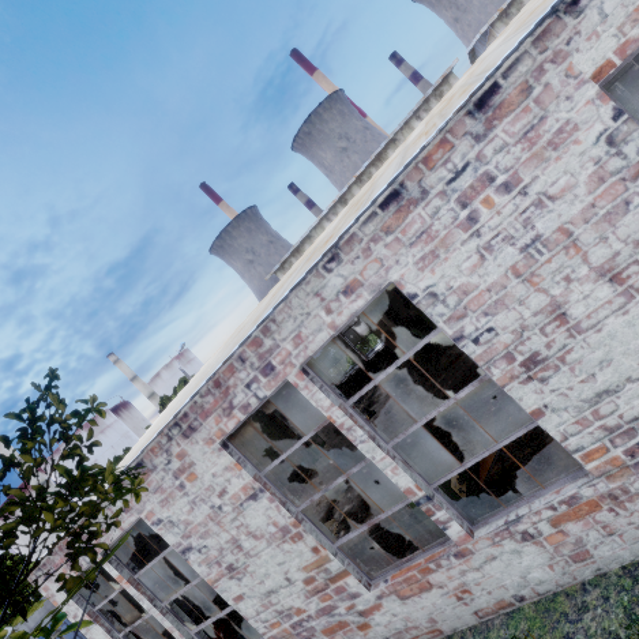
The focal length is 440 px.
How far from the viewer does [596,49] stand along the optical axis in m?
3.58

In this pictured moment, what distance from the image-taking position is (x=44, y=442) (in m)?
4.59

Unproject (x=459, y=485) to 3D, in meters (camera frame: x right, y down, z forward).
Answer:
(2.10, 2.46, 6.77)

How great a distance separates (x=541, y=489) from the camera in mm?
5479

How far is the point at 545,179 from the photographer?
4.06 metres

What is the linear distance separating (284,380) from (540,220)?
12.0 ft

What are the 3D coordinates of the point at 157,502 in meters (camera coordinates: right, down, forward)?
(-2.75, 3.05, 7.59)

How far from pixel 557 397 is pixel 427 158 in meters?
2.92

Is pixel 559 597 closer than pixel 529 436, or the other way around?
pixel 559 597

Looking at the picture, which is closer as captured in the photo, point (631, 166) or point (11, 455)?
point (631, 166)

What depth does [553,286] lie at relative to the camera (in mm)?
4400

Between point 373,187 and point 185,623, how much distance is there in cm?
896

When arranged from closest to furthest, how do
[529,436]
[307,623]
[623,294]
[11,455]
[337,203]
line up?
1. [623,294]
2. [11,455]
3. [307,623]
4. [529,436]
5. [337,203]

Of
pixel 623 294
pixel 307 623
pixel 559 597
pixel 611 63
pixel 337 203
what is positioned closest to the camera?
pixel 611 63

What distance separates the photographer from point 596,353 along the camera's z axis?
4524 mm

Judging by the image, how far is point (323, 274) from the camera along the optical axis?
5108 mm

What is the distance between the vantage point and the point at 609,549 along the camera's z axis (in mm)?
5323

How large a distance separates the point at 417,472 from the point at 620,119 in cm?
455

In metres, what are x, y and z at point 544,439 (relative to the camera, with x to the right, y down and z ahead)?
(3.97, 2.08, 7.92)

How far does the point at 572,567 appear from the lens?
5566mm

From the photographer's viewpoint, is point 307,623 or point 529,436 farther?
point 529,436

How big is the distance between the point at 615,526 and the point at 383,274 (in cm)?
391

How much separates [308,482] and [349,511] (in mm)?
4854
